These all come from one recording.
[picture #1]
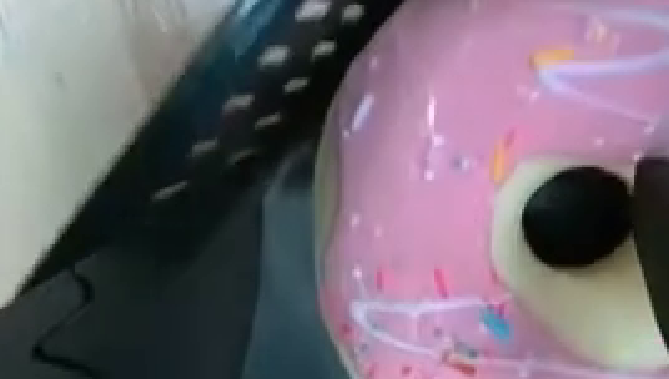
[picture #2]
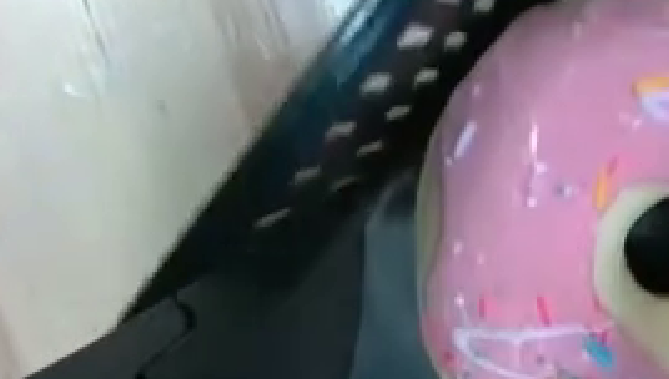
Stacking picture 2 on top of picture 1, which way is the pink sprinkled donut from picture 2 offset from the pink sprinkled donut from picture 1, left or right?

right

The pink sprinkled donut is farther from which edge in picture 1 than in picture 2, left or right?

right

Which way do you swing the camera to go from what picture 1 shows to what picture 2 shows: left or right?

left

